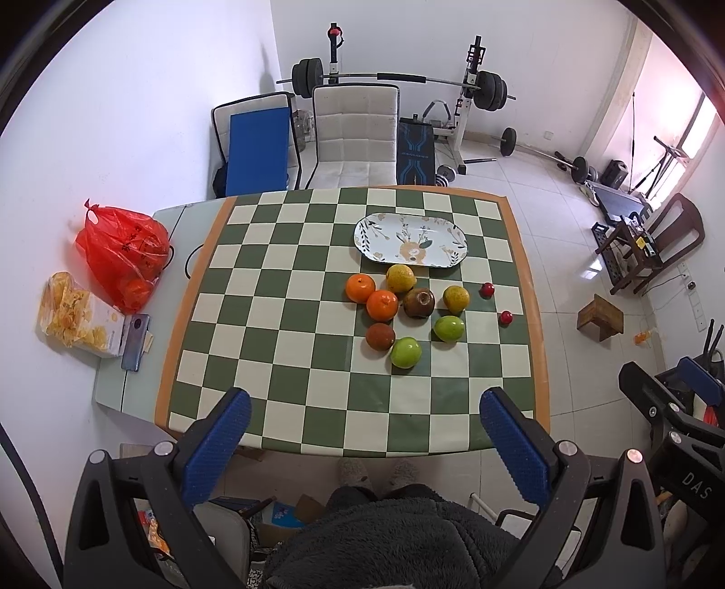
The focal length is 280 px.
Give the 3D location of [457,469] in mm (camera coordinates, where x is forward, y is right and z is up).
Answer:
(1037, 418, -721)

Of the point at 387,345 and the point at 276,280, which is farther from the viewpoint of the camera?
the point at 276,280

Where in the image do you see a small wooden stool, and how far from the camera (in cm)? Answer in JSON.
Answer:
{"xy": [601, 317], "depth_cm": 115.4}

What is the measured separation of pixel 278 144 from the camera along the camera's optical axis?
1.06 metres

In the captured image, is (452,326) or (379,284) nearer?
(452,326)

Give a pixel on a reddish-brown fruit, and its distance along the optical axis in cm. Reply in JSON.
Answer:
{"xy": [379, 336], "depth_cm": 52.6}

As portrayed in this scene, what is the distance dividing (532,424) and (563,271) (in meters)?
1.94

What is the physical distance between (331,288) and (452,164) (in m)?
1.92

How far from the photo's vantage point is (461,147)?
208.5 centimetres

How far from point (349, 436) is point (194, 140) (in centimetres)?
130.8

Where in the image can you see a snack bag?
(73, 313)

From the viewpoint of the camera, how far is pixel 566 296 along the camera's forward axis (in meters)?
1.43

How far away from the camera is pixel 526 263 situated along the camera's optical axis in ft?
2.15

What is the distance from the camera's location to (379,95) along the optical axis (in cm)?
98.3

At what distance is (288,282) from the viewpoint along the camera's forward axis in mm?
628

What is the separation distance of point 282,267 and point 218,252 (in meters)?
0.21

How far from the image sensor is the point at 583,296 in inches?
56.50

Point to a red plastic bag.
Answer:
(123, 254)

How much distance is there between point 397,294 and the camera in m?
0.61

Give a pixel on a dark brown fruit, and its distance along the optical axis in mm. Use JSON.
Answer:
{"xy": [418, 302], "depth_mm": 547}

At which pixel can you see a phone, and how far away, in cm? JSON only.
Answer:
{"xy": [135, 335], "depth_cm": 55.6}

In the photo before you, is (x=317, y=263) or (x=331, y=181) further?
(x=331, y=181)

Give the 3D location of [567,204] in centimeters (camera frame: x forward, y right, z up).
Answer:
(182.9, 178.4, 90.0)
